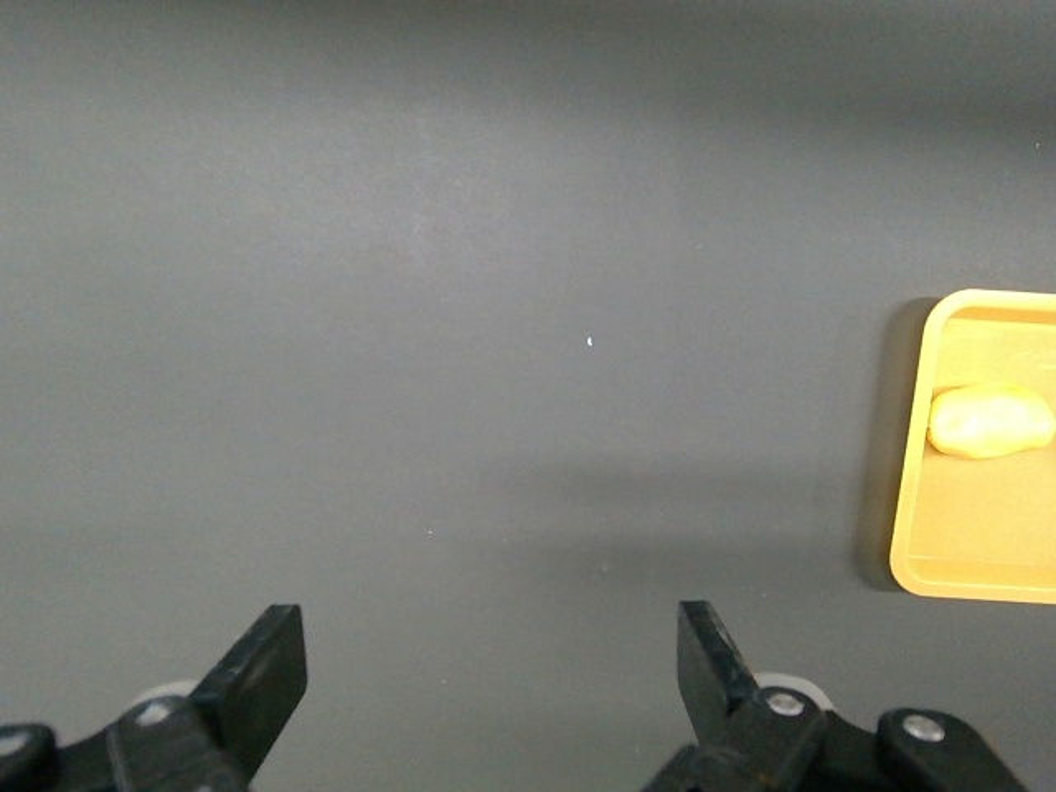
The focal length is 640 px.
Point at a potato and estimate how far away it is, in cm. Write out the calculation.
Location: (990, 421)
Endpoints: (991, 385), (991, 457)
Apparent span = 457 - 385 = 72 px
Physical span ≈ 6.0 cm
Depth = focal length · physical span / apparent span = 640 · 6.0 / 72 = 53.3 cm
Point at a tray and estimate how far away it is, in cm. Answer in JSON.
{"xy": [916, 495], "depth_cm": 56.3}
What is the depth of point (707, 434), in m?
0.561
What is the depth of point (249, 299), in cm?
54.4
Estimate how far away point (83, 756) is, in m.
0.103
